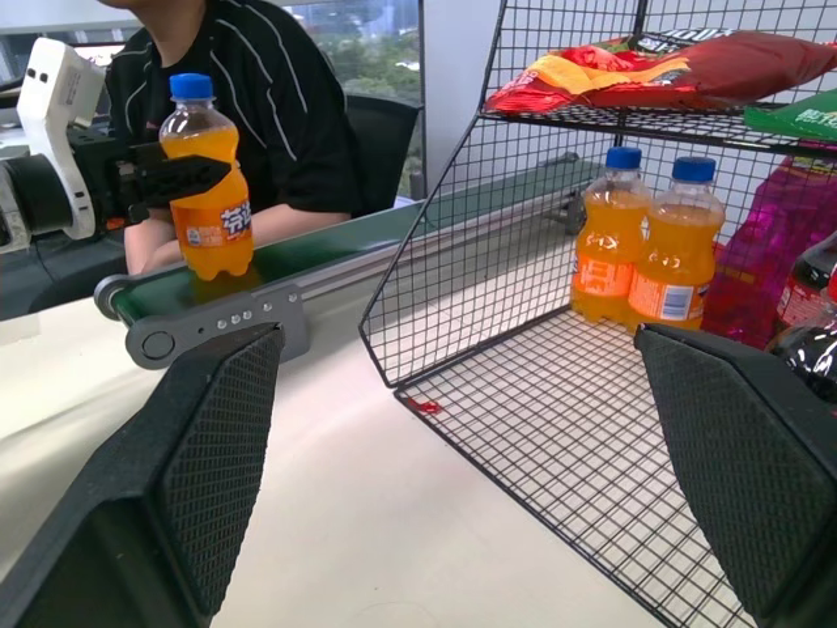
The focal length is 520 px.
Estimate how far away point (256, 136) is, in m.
0.811
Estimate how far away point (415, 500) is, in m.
0.314
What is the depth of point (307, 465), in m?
0.343
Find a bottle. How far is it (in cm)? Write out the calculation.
Pixel: (617, 199)
Opposite edges: (590, 321), (630, 148)
Apparent size = sqrt((630 - 590)**2 + (321 - 148)**2) = 178 px
Physical size ~ 15.3 cm
Distance from the camera = focal length * physical size / apparent size = 520 * 15.3 / 178 = 44.7 cm
